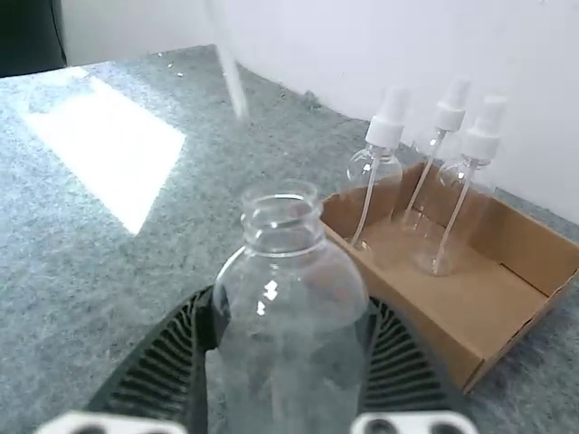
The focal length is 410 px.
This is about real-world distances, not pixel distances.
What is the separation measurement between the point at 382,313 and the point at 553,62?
414mm

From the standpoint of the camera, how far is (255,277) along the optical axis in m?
0.115

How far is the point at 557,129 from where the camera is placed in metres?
0.428

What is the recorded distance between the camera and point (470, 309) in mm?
332

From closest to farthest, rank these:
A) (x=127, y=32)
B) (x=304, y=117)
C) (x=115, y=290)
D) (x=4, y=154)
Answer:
(x=115, y=290) → (x=4, y=154) → (x=304, y=117) → (x=127, y=32)

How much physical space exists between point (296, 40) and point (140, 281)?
452mm

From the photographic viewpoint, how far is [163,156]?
1.515 ft

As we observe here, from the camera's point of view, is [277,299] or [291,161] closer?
[277,299]

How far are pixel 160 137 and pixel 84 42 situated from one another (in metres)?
0.847

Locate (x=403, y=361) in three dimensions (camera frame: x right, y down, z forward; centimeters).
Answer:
(2.4, 3.3, 9.4)

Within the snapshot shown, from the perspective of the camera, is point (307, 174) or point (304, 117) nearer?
point (307, 174)

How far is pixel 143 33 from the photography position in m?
0.901

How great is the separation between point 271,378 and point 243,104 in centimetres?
52.6

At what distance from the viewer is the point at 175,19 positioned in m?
0.803

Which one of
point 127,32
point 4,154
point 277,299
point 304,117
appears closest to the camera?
point 277,299

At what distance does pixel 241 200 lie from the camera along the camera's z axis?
41.6cm

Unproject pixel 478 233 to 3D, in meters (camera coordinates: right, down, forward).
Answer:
(0.168, 0.015, 0.383)

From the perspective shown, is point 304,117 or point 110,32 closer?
point 304,117

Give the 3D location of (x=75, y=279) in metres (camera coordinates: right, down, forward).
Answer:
(-0.171, 0.048, 0.315)

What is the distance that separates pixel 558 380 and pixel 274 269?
0.281 meters

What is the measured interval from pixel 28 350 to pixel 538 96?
506 mm

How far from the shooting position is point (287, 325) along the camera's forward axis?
112 mm

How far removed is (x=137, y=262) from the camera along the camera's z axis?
0.335 meters
